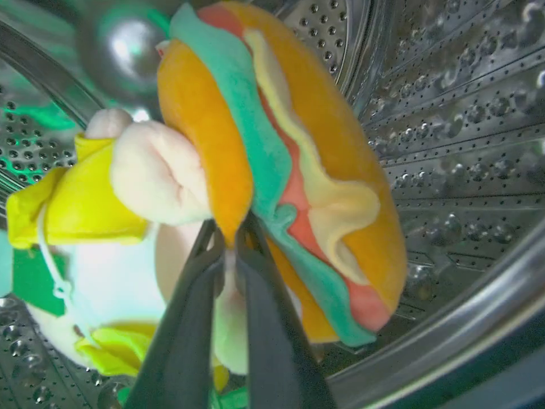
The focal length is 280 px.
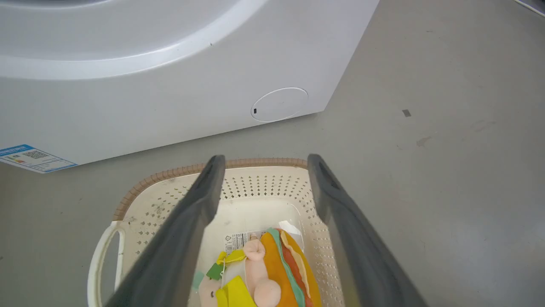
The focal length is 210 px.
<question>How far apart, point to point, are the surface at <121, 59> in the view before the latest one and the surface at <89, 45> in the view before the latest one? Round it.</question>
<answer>3 centimeters.</answer>
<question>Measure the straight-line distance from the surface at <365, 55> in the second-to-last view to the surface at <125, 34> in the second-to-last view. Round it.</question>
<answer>26 centimeters.</answer>
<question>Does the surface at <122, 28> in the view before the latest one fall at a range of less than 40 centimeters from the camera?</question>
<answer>Yes.</answer>
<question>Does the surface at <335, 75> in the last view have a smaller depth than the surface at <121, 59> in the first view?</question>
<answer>No.</answer>
